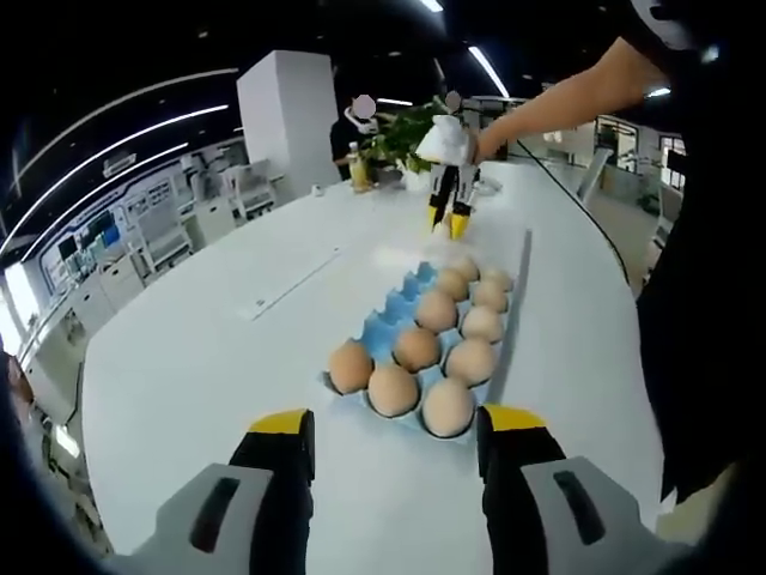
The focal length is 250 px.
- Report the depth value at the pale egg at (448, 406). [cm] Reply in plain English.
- In this image, the depth of the pale egg at (448, 406) is roughly 16.8 cm.
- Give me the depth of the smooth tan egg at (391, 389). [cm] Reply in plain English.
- From the viewpoint of this photo, the smooth tan egg at (391, 389) is 18.7 cm away.
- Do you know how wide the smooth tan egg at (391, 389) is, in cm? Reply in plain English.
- The width of the smooth tan egg at (391, 389) is 3.9 cm.
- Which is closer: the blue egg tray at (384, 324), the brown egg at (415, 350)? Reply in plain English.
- Comparing the blue egg tray at (384, 324) and the brown egg at (415, 350), the smaller distance from the camera belongs to the brown egg.
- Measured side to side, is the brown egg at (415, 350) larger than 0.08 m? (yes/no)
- No.
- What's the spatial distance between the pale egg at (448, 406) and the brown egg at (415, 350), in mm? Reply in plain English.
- A string stretched from the pale egg at (448, 406) to the brown egg at (415, 350) would measure 61 mm.
